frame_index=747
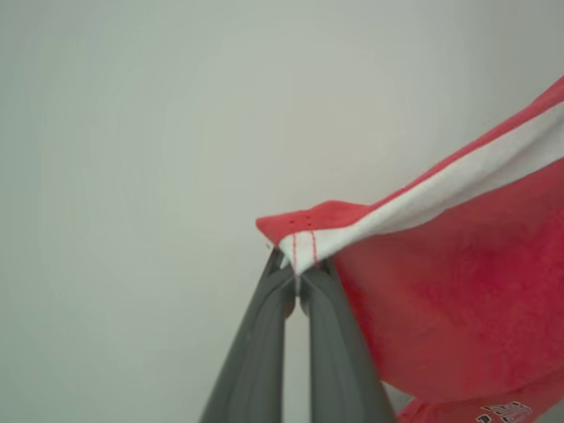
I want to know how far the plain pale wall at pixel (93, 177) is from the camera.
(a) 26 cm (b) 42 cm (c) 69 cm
a
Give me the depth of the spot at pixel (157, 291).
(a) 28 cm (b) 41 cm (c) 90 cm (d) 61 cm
a
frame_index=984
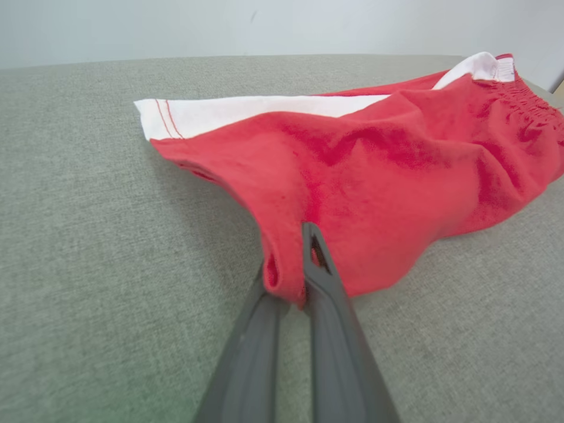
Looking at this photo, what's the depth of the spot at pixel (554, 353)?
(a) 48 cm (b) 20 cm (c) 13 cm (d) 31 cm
c
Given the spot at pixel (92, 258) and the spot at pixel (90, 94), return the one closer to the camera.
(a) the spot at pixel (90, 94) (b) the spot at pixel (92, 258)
b
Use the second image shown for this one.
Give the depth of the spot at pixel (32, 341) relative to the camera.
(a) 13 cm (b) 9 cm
b
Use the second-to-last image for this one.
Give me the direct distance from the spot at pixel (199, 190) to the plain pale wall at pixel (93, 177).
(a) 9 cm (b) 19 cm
a
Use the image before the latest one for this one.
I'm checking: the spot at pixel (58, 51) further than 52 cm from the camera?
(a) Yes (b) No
b
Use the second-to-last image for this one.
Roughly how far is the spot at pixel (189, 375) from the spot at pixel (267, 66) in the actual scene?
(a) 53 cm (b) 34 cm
b
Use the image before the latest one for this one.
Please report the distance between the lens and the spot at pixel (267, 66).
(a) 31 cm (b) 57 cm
a
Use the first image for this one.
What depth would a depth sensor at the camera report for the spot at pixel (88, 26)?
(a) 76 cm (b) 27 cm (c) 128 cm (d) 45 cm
b
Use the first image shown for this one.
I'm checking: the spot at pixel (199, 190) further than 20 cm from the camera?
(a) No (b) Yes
b
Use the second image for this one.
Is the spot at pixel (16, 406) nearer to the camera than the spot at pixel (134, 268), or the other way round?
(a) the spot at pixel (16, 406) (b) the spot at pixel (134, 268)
a
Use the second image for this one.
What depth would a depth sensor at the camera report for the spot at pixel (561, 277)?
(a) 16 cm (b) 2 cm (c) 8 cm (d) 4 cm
a
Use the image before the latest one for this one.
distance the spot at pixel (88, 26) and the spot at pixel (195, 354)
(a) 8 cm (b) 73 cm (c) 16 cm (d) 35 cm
d
